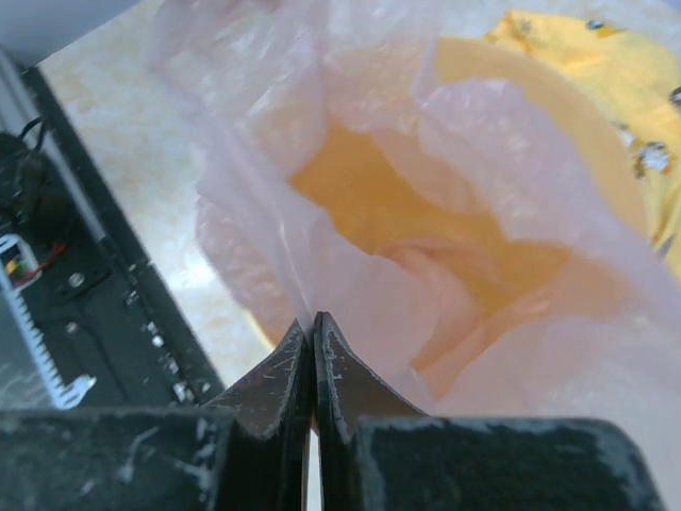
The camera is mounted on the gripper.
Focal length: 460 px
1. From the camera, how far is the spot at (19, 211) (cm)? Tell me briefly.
That's 43.2 cm.
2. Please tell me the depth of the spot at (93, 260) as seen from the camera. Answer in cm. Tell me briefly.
Its depth is about 51.9 cm.
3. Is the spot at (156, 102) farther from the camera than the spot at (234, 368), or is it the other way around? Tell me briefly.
The spot at (156, 102) is the farther one.
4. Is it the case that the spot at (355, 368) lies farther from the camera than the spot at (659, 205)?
Nope.
